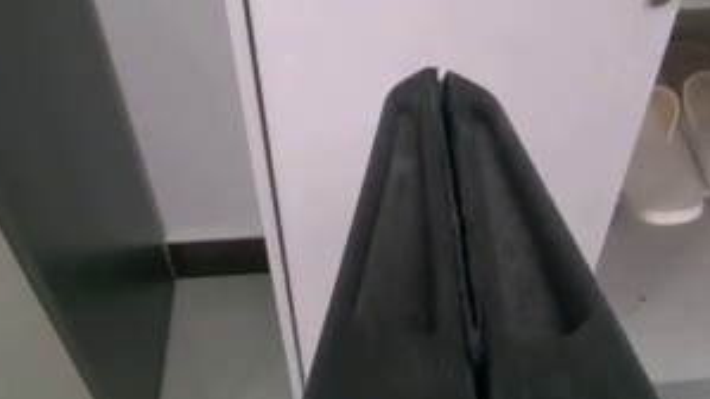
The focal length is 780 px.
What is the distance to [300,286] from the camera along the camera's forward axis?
0.579 metres

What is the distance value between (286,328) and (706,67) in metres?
0.425

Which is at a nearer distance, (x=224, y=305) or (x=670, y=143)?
(x=670, y=143)

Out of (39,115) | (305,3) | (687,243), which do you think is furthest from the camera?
(687,243)

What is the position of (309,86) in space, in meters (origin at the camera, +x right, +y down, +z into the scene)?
(-0.025, -0.064, 0.435)

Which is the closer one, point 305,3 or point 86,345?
point 305,3

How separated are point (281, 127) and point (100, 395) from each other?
35.9cm

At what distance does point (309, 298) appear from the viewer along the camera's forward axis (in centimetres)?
58.8

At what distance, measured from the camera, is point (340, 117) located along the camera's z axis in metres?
0.452

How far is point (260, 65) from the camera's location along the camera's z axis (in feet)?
1.390

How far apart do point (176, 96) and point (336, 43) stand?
0.392 metres

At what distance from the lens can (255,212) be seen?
891 mm

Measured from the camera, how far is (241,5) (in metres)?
0.394

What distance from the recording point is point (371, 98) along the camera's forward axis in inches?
17.36

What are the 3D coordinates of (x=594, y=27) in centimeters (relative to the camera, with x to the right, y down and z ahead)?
(13.0, -9.3, 40.8)

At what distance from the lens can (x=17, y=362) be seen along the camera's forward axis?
63.9cm

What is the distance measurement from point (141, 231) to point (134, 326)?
101 millimetres

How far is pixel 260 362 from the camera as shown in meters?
0.882

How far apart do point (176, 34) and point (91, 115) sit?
0.107m

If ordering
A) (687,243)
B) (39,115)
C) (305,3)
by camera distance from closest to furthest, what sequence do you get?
(305,3) < (39,115) < (687,243)

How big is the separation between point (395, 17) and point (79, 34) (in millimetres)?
361

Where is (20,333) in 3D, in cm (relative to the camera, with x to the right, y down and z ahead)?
(-25.6, 10.1, 61.1)

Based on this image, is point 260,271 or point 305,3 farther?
point 260,271
